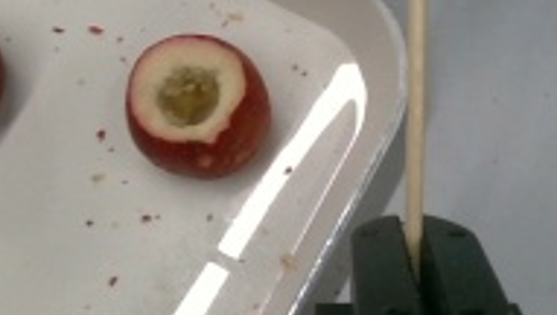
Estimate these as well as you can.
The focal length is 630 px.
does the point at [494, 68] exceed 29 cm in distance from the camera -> nope
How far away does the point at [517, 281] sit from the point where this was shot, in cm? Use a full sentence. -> The distance between the lens and the point at [517, 281] is 13.8 cm.
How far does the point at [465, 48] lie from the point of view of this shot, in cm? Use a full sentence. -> The z-distance from the camera to the point at [465, 48] is 15.6 cm.
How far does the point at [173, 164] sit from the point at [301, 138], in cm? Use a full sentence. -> The vector from the point at [301, 138] to the point at [173, 164] has a length of 3.2 cm.
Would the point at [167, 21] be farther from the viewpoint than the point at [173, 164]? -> yep
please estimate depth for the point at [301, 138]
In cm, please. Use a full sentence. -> The camera is separated from the point at [301, 138] by 15.1 cm.
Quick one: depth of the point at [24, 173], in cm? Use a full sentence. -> Along the camera's viewing axis, the point at [24, 173] is 15.7 cm out.
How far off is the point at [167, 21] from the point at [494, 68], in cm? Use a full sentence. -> The real-world distance between the point at [494, 68] and the point at [167, 21] is approximately 8.1 cm.
